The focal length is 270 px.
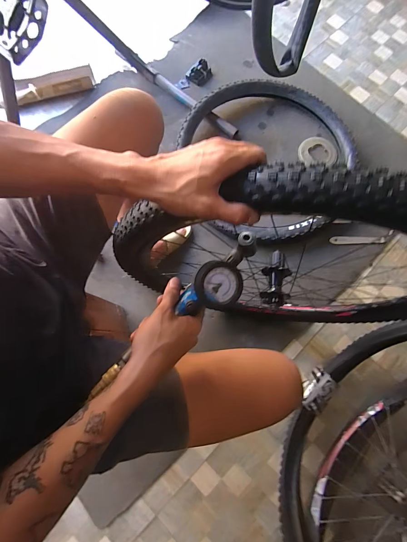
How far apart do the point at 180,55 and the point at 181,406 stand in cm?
146.7

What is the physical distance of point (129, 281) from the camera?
0.976 metres

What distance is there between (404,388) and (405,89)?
1.226m

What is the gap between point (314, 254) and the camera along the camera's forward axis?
3.288 feet

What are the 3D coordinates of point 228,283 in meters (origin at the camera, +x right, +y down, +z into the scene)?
(0.033, 0.016, 0.357)

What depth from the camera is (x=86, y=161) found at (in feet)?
0.915

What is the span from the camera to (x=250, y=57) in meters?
1.200

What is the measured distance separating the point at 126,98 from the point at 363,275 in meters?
0.926

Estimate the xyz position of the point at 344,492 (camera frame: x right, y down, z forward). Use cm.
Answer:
(36.9, 57.9, 70.7)

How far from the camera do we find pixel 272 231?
95.3cm

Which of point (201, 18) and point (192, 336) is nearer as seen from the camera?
point (192, 336)

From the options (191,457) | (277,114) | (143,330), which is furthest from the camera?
(277,114)

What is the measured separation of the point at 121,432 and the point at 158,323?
0.590ft

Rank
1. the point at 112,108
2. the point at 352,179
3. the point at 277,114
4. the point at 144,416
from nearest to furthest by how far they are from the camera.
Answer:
the point at 352,179, the point at 144,416, the point at 112,108, the point at 277,114

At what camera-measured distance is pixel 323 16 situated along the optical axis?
1.277 metres

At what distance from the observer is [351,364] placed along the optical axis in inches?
31.17

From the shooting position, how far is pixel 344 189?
0.873ft

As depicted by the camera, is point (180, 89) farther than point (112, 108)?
Yes

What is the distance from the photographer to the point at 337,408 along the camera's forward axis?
84.8cm

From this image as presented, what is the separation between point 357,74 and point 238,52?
53.6 cm

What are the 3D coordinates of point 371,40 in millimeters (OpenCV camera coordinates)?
(774, -1062, 1242)

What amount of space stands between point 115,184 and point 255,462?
35.60 inches

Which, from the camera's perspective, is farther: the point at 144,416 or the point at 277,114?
the point at 277,114
